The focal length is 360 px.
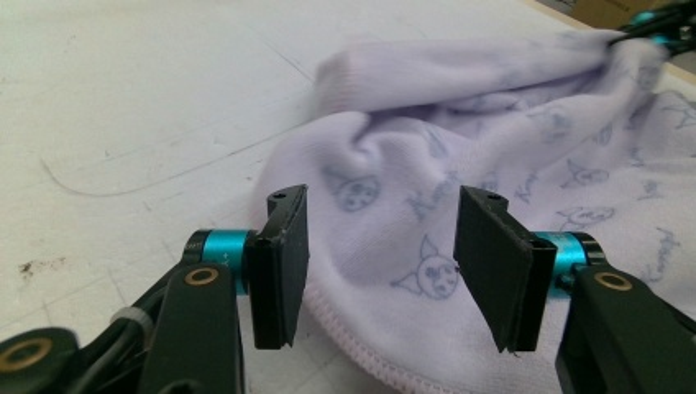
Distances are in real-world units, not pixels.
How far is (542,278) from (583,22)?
291.8cm

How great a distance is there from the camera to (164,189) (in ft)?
0.506

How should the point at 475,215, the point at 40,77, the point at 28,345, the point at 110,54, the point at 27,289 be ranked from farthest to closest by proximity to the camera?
1. the point at 110,54
2. the point at 40,77
3. the point at 27,289
4. the point at 475,215
5. the point at 28,345

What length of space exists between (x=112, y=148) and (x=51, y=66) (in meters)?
0.080

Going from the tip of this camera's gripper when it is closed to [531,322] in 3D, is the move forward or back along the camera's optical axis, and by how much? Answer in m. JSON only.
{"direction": "back", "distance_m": 0.040}

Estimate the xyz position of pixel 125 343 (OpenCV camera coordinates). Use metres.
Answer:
(-0.038, 0.025, 0.060)

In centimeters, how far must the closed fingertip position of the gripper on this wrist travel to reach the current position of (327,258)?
3.3

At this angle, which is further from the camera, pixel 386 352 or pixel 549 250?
pixel 386 352

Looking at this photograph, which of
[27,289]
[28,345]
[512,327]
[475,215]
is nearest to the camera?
[28,345]

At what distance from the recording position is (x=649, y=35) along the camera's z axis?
27.8cm

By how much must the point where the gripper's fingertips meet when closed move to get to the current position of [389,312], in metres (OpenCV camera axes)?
(0.005, 0.034, 0.013)

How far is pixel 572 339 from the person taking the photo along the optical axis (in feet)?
0.230

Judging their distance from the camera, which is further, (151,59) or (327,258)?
(151,59)

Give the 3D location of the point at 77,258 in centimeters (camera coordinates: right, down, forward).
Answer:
(-9.8, 2.2, 12.8)

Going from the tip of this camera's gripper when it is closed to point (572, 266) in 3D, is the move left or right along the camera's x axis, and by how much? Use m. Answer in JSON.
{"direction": "right", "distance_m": 0.038}

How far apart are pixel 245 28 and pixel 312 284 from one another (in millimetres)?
217

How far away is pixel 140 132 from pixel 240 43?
0.106 metres

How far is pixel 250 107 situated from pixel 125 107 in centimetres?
6.3

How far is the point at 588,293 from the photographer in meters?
0.066

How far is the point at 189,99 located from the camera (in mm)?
197

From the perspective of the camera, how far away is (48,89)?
0.600ft

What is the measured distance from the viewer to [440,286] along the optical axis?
0.470 feet

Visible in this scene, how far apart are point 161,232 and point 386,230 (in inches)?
3.67

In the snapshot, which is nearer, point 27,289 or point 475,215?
point 475,215

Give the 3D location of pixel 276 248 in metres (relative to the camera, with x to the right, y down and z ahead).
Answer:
(-0.015, 0.011, 0.073)

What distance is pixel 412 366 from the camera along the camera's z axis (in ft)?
0.345

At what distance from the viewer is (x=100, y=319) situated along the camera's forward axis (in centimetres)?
11.6
